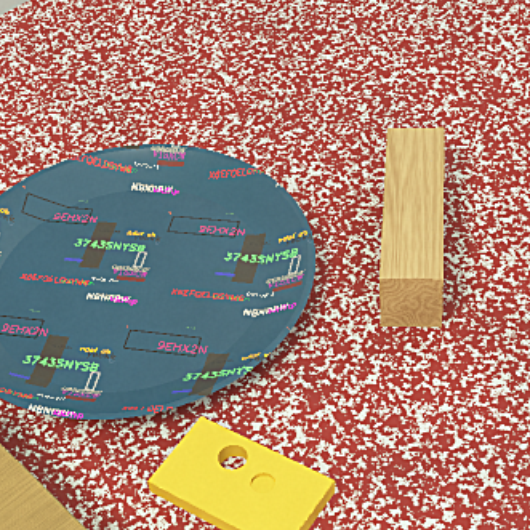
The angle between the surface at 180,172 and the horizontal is 26°.
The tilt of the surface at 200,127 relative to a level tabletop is 0°.
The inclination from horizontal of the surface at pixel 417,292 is 90°.
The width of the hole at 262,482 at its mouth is 14 mm.
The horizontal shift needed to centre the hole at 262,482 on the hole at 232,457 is 25 mm.
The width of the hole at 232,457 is 17 mm.
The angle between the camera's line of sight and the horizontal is 45°.
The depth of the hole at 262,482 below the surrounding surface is 3 mm.
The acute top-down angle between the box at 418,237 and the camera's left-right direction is 84°.
